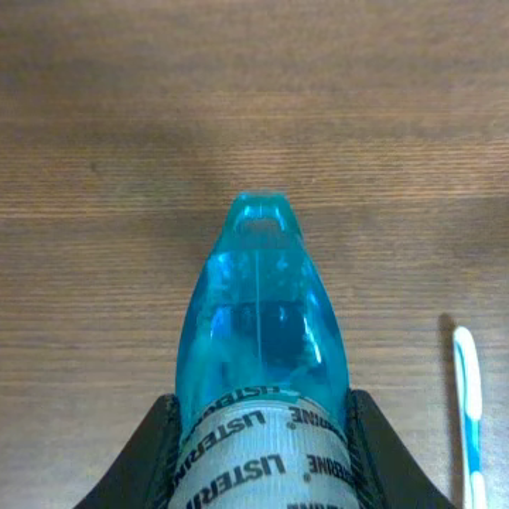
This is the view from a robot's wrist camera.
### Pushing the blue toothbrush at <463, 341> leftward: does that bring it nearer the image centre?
yes

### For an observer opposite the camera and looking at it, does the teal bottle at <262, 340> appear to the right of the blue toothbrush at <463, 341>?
yes

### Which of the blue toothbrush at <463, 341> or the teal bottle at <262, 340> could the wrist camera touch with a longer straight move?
the blue toothbrush

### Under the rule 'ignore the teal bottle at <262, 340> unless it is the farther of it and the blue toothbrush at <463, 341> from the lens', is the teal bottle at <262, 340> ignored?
yes

